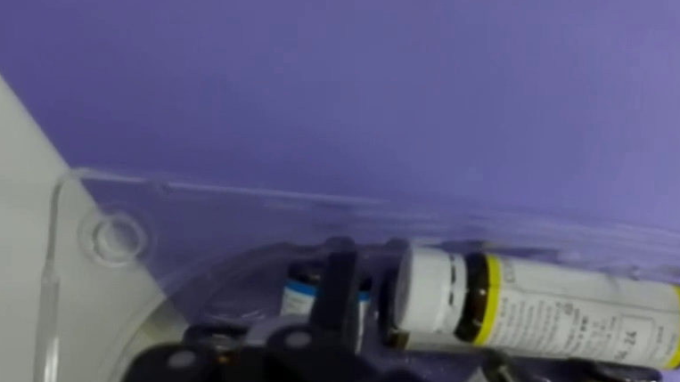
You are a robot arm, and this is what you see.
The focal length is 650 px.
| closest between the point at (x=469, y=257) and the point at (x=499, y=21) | The point at (x=469, y=257) |
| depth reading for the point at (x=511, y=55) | 20.7 centimeters |
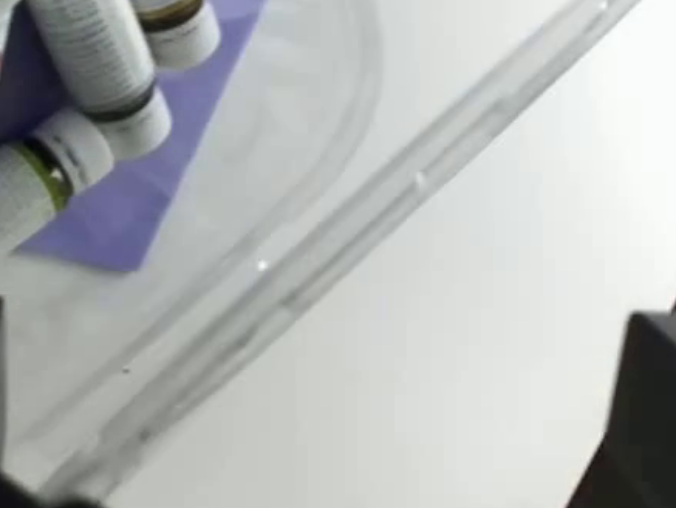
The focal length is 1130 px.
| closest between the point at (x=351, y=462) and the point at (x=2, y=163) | The point at (x=2, y=163) |
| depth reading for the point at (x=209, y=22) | 30.5 centimeters |
